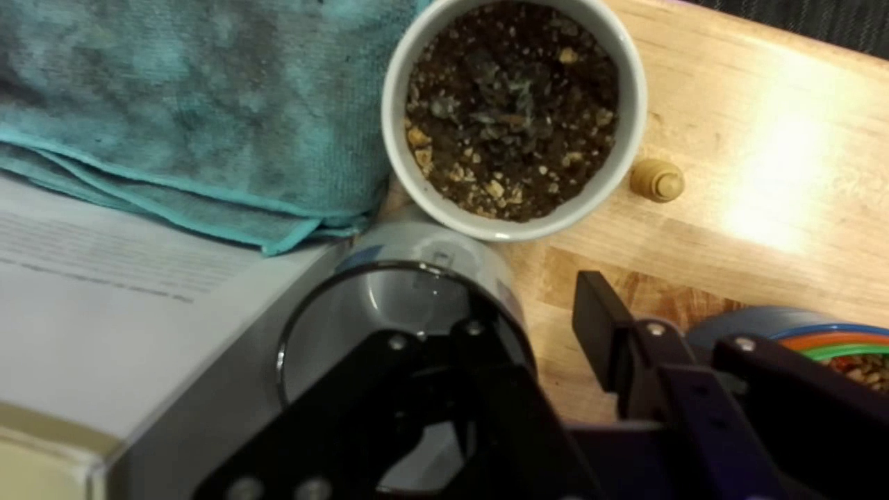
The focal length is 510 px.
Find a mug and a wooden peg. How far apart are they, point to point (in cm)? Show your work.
Mug: pixel (445, 251), depth: about 15.7 cm
Wooden peg: pixel (656, 179), depth: about 18.6 cm
Offset in the image plane: about 8.1 cm
Depth offset = 18.6 - 15.7 = 2.9 cm
Straight-line distance = sqrt(offset in the image plane^2 + depth offset^2) = sqrt(8.1^2 + 2.9^2) = 8.6 cm
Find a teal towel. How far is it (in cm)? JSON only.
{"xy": [202, 103], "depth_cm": 19.7}
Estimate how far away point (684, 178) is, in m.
0.203
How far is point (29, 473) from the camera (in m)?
0.083
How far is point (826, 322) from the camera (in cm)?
17.1
